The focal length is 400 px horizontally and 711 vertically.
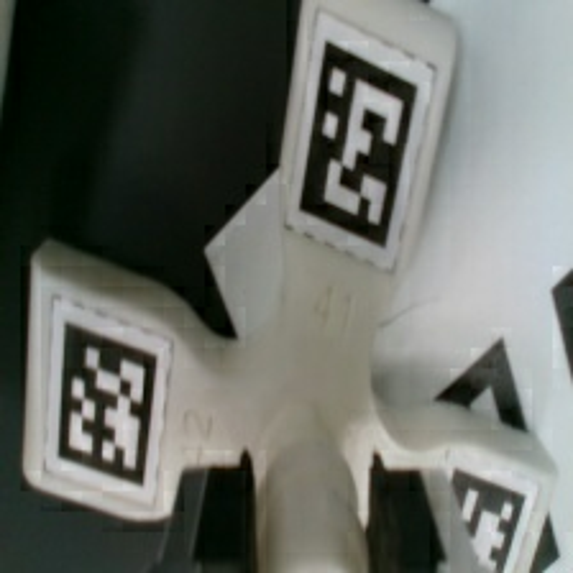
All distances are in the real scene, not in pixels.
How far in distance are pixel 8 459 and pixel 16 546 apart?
16 millimetres

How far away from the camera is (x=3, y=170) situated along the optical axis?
0.313 ft

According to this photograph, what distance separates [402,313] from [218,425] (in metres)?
0.05

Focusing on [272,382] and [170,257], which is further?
[170,257]

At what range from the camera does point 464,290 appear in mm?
106

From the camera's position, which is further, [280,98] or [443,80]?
[280,98]

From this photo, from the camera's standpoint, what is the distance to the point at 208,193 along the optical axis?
0.10m

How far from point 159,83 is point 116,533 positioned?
71 mm

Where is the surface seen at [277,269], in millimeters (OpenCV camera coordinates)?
(-3, -2, 103)

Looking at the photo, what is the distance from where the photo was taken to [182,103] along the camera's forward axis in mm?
95

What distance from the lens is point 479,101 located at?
0.10m

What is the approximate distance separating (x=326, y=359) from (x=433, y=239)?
41 millimetres

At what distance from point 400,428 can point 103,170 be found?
7.6 cm

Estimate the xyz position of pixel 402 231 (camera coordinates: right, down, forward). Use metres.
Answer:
(0.021, -0.005, 0.076)

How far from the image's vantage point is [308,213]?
7.5cm

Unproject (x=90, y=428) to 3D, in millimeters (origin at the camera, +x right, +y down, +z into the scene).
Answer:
(-47, 19, 95)

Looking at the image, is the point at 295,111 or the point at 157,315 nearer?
the point at 295,111

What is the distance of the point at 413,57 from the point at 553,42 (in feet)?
0.16

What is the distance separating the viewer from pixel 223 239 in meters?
0.10

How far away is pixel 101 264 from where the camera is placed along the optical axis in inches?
3.79

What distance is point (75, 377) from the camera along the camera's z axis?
93mm
